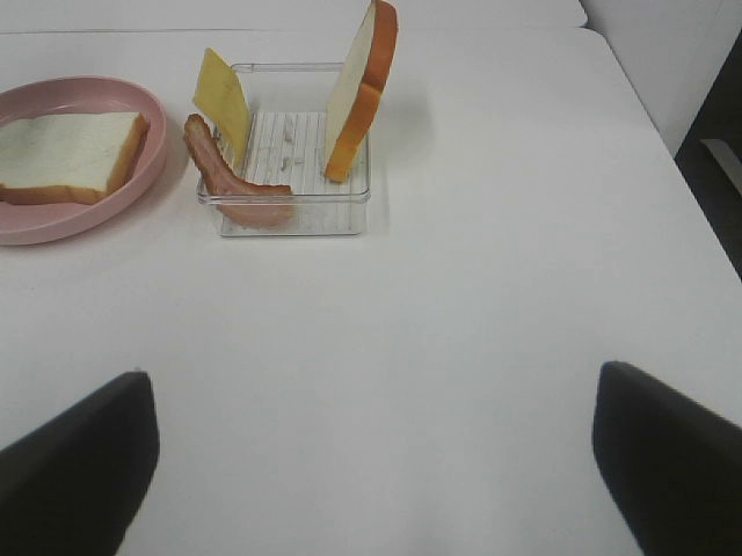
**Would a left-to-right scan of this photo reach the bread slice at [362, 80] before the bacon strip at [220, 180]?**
no

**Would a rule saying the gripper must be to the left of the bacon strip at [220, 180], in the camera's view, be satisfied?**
no

